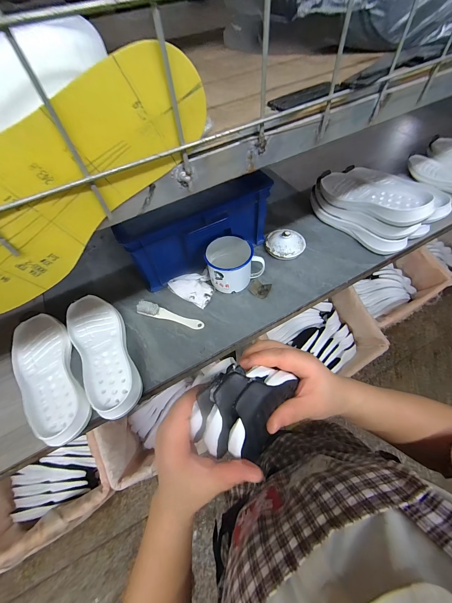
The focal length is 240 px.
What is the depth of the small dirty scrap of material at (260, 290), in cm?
57.4
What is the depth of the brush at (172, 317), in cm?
54.6
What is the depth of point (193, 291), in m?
0.550
